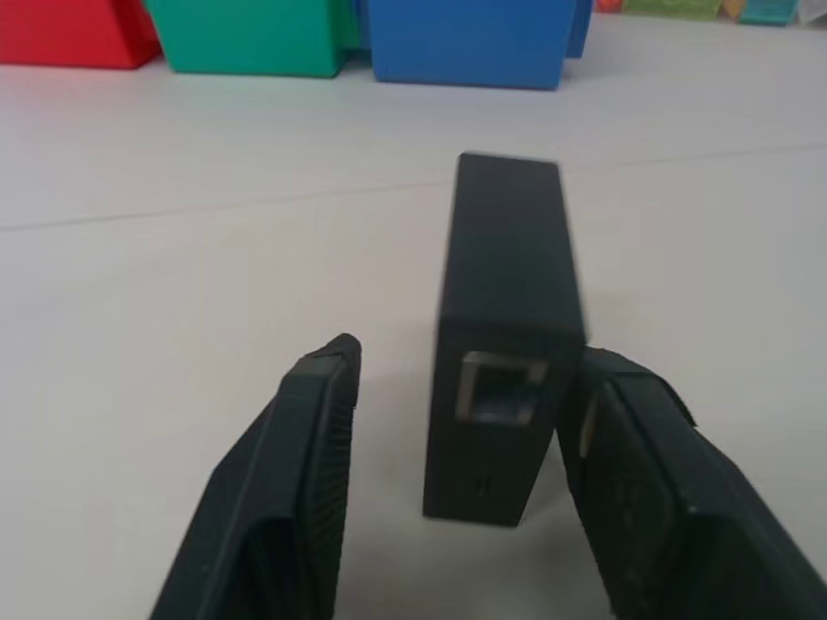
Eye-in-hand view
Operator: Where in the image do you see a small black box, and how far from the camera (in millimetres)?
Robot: (507, 278), 80 mm
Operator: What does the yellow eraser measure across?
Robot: I can't answer that: there isn't a yellow eraser in the photo.
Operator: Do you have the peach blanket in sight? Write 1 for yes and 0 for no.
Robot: 0
